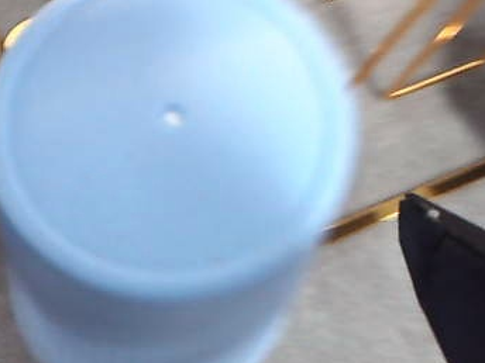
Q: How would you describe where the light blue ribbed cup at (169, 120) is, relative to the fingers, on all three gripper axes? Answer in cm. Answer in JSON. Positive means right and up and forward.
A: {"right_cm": -0.2, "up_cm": 3.3, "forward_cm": -2.5}
